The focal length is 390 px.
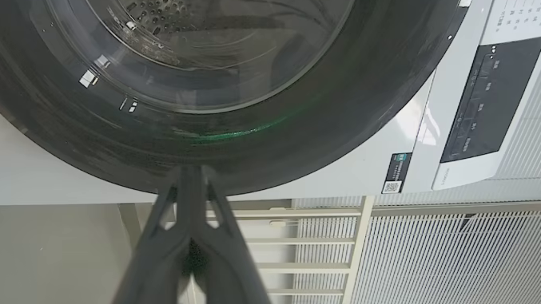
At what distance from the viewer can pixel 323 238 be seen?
5.728 ft

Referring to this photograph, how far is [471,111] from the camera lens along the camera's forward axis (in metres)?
0.498

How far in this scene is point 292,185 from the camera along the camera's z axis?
527 mm

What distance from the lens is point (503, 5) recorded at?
427mm

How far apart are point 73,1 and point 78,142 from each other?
0.156m

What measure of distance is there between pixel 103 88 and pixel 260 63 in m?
0.187

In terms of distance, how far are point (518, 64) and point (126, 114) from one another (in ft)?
1.460

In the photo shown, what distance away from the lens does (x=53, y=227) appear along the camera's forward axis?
38.21 inches

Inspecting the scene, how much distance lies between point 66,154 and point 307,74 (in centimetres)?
28.7

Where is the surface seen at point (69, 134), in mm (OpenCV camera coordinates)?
(-222, -19, 396)

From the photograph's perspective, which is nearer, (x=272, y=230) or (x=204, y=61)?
(x=204, y=61)

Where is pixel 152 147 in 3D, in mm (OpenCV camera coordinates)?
(-145, -6, 460)

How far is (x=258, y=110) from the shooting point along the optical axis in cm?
46.9

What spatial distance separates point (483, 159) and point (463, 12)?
0.243 meters

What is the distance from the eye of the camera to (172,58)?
0.446m

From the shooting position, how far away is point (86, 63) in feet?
1.337

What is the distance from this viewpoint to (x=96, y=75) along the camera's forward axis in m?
0.416

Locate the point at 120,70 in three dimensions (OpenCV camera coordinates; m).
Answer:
(-0.175, -0.097, 0.429)

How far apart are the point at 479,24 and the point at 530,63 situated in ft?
0.283
